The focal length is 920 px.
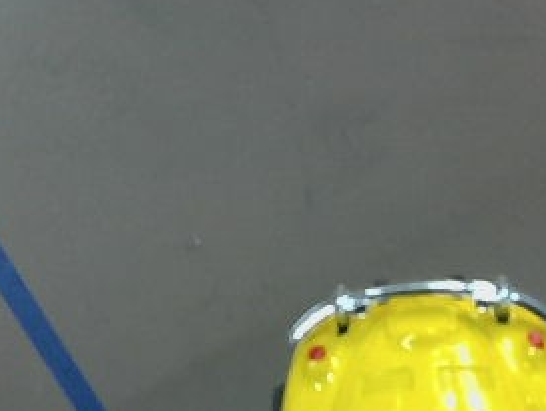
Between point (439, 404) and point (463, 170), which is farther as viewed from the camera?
point (463, 170)

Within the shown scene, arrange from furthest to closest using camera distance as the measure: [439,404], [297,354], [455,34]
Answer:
[455,34] > [297,354] > [439,404]

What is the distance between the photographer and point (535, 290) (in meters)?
0.342

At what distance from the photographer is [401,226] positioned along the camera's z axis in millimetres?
345

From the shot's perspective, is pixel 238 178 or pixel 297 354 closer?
pixel 297 354

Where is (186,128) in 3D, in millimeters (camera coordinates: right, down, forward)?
(-32, -28, 350)

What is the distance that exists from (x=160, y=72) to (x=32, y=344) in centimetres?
11.5

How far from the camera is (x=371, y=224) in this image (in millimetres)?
346

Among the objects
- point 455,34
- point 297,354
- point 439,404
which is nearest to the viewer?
point 439,404

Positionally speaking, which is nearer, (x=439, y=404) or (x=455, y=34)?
(x=439, y=404)

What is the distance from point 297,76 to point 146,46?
56mm

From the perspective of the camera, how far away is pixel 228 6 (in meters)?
0.343

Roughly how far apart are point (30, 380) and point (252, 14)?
163 millimetres

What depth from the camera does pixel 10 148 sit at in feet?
1.172

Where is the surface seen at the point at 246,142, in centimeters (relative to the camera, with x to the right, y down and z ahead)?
(-1.0, -2.3, 34.8)

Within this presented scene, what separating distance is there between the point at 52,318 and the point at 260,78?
0.397 feet

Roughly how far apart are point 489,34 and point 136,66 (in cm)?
12.9

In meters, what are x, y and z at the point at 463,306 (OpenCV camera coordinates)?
(0.030, 0.016, 0.141)

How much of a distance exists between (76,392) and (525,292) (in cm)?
17.7

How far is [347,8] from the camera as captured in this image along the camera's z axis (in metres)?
0.339

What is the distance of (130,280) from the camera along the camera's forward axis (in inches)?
14.09

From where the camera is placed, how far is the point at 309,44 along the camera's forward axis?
1.121 ft

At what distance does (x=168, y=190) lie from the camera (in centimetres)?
35.3
